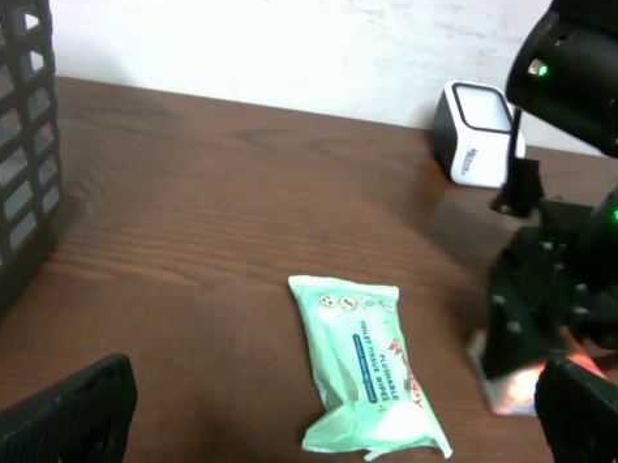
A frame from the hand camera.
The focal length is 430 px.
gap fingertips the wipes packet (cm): 15.4
